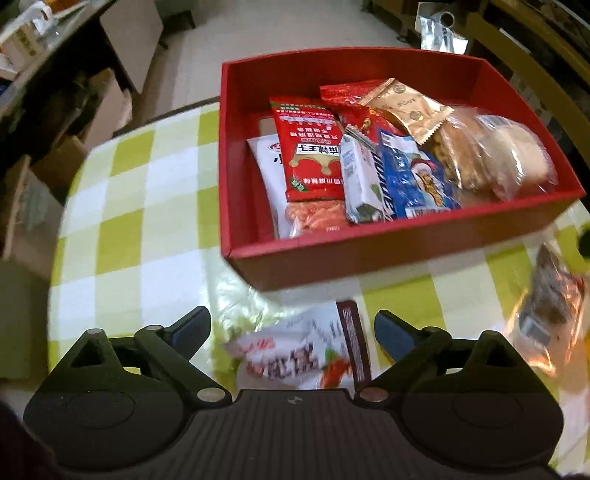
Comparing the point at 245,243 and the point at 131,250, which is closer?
the point at 245,243

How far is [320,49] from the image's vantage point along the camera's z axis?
7.69 inches

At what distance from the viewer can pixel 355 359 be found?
15.9 cm

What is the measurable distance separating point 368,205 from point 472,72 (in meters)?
0.241

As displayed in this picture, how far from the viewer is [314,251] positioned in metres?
0.134

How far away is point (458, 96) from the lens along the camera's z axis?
0.247 meters

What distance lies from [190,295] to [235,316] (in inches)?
1.53

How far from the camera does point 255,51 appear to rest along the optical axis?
0.768 meters

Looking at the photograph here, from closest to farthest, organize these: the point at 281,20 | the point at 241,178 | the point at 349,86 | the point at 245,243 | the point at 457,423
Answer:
the point at 457,423, the point at 245,243, the point at 241,178, the point at 349,86, the point at 281,20

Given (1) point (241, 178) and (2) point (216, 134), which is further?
(2) point (216, 134)

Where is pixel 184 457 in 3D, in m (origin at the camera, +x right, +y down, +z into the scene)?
(-0.021, 0.039, 0.038)

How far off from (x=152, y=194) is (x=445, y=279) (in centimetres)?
25.8

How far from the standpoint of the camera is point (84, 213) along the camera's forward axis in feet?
0.752

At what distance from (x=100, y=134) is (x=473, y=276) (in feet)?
2.030

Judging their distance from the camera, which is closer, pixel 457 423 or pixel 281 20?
pixel 457 423

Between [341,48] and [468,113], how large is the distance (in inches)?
4.86

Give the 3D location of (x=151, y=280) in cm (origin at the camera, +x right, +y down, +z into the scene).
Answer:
(-11.3, 2.3, 19.7)

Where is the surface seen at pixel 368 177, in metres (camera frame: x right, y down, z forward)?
(0.046, -0.045, 0.162)

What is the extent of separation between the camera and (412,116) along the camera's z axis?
19.9cm

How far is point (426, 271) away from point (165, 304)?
0.643 ft

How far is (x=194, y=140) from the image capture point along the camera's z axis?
249 mm

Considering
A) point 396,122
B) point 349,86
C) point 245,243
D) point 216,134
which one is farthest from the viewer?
point 216,134

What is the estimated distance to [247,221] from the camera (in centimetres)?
17.3
